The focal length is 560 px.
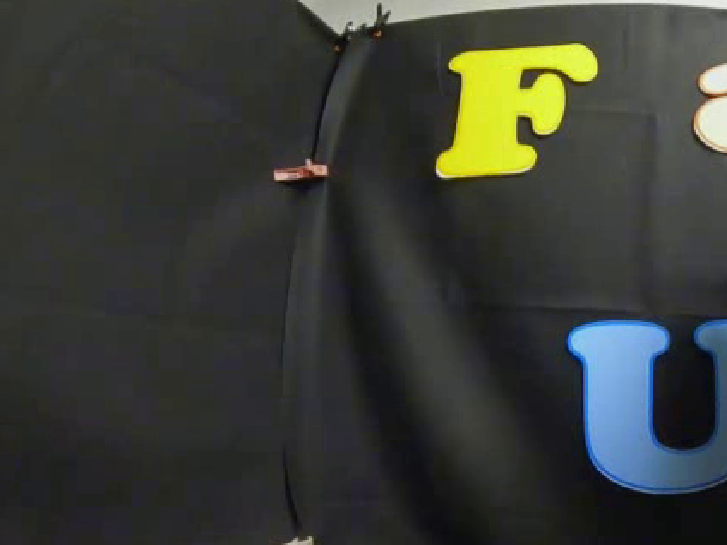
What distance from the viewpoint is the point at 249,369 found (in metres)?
0.850

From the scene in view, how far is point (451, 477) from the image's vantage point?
2.660ft

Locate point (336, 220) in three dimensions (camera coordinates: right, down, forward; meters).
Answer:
(-0.052, -0.104, 0.984)

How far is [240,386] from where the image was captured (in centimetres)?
82.5

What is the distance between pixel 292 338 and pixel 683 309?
635 millimetres

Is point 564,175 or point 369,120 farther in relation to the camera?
point 369,120

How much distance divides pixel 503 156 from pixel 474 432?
51.2cm

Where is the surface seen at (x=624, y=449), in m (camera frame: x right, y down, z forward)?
(0.365, 0.292, 0.681)

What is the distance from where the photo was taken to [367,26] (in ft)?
3.727

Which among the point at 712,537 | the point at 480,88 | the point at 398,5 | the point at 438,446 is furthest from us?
the point at 398,5

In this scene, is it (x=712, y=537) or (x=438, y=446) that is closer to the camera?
(x=712, y=537)

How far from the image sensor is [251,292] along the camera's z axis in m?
0.878

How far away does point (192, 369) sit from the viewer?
0.751m

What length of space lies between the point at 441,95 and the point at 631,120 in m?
0.350

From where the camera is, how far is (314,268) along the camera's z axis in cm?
95.7

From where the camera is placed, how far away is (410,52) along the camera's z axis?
41.13 inches

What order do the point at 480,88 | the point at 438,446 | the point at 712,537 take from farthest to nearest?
the point at 480,88 > the point at 438,446 > the point at 712,537

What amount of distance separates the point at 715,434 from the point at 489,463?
0.353m

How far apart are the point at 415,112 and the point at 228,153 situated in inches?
14.02

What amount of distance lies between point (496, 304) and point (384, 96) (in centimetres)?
52.0

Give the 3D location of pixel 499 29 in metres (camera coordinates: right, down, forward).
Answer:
(0.207, -0.547, 0.976)

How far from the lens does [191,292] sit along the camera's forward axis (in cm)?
77.0

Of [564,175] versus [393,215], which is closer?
[564,175]
